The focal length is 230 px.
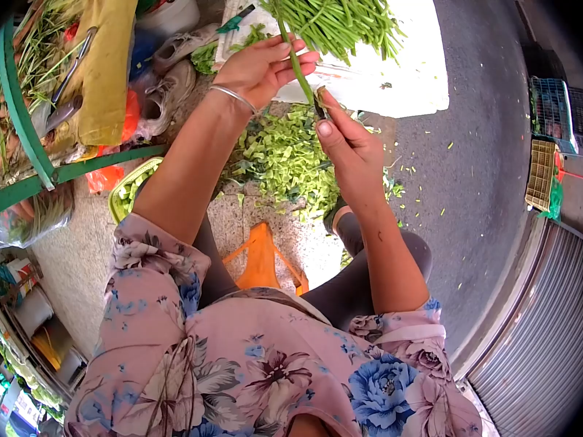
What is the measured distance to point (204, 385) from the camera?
0.435 feet

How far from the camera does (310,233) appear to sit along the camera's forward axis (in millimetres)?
791

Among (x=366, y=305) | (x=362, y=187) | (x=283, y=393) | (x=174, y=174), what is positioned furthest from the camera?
(x=366, y=305)

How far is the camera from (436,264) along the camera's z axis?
1198 millimetres

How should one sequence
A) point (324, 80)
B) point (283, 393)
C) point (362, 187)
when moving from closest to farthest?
1. point (283, 393)
2. point (362, 187)
3. point (324, 80)

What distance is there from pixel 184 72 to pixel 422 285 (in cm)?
79.2

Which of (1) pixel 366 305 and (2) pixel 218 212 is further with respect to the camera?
(2) pixel 218 212

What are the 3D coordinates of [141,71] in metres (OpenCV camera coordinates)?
(-0.455, -0.466, 0.463)

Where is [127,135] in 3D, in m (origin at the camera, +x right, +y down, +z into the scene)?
(-0.450, -0.239, 0.468)

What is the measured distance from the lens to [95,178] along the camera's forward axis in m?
0.45

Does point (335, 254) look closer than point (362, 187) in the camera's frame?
No

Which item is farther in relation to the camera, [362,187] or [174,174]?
[362,187]

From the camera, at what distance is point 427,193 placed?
3.406ft

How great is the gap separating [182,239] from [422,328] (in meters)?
0.32

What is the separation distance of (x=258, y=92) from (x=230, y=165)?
0.50 meters

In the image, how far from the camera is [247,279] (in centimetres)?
52.1

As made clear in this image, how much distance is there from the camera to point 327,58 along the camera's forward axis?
1.278 ft

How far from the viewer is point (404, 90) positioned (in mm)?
424

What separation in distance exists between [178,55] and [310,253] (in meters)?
0.82

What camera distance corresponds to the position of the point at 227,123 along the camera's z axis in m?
0.21

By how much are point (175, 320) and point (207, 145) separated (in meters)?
0.18

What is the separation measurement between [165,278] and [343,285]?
0.31 m

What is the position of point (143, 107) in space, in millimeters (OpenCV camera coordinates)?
(-442, -343, 509)
